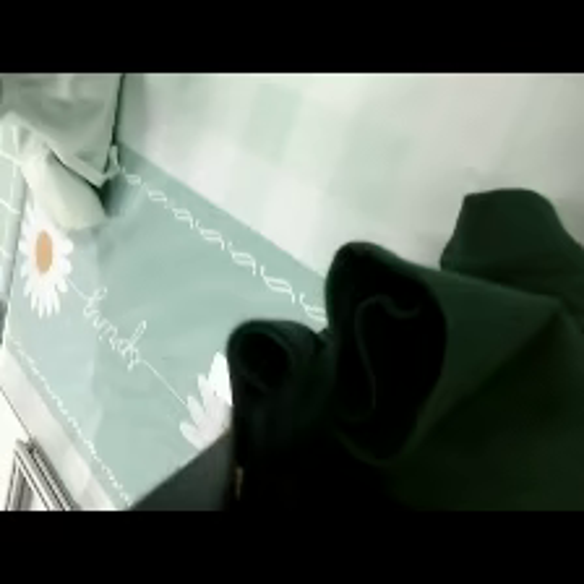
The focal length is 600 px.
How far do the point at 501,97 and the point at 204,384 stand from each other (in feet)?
0.811

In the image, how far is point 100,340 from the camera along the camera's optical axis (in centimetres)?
51.3

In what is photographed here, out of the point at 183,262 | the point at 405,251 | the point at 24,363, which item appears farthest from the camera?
the point at 24,363

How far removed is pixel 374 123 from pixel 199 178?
14.1cm

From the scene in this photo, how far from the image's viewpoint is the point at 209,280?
39.2 cm

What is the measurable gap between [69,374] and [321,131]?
0.362 m

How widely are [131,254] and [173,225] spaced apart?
0.208ft

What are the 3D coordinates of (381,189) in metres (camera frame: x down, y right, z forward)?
(-0.064, 0.061, 0.284)

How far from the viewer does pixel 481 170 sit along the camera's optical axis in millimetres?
248

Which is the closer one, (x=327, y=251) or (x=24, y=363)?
(x=327, y=251)

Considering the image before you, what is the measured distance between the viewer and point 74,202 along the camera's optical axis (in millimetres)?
475

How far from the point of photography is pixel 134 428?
18.83 inches

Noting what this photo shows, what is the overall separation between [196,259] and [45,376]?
0.953 ft

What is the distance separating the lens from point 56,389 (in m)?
0.594

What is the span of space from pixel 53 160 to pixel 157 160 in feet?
0.323

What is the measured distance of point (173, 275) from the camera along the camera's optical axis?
42.4cm

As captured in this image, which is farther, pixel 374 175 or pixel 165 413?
pixel 165 413

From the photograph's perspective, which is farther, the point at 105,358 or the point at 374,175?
the point at 105,358

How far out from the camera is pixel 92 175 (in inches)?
18.45

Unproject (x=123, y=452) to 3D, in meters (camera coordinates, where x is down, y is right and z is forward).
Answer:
(0.106, -0.107, 0.494)

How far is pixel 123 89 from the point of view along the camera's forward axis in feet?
1.504

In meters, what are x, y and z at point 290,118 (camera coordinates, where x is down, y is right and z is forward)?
(-0.114, 0.020, 0.329)

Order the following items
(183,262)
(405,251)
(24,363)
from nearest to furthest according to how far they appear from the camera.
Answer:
(405,251) < (183,262) < (24,363)
